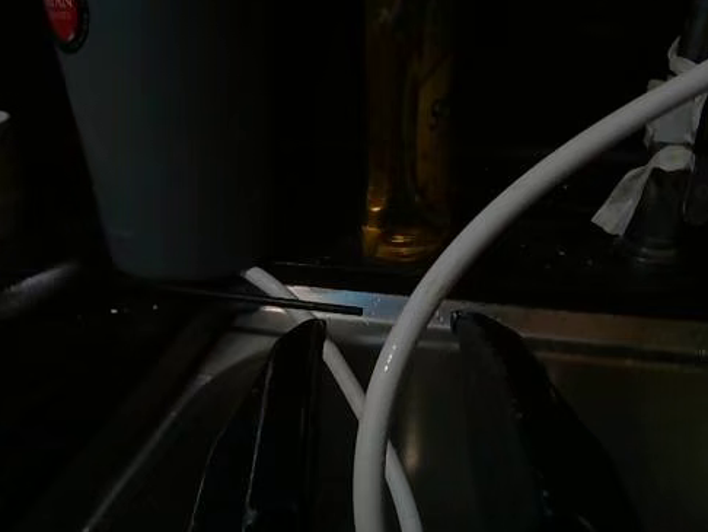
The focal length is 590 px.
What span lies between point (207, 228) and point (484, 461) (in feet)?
0.982

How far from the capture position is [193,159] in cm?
33.5

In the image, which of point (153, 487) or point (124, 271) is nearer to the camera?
point (153, 487)

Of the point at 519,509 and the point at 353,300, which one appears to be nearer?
the point at 519,509

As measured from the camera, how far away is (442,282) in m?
0.121

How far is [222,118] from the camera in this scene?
0.337 metres

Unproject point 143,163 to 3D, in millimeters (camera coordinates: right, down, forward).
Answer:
(-116, -56, 317)

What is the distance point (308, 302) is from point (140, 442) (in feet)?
0.395

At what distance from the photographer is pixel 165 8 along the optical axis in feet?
0.960

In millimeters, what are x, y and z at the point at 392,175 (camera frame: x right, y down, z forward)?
(25, -58, 375)

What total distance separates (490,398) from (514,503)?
1.8cm

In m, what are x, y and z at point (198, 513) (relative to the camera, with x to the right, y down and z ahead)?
(-0.018, 0.028, 0.066)

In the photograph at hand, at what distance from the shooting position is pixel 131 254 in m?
0.351

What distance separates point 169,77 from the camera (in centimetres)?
30.8

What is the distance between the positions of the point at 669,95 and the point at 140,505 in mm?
250

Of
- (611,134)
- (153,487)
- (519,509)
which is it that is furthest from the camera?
(153,487)

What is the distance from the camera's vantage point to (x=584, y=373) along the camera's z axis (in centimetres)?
30.6

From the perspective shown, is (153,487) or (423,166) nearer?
(153,487)

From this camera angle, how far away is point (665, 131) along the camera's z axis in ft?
1.021

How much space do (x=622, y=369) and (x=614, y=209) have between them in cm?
9.5

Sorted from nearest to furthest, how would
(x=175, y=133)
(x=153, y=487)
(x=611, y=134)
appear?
(x=611, y=134) → (x=153, y=487) → (x=175, y=133)

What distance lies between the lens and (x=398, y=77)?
1.133ft

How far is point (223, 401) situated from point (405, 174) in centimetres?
17.8
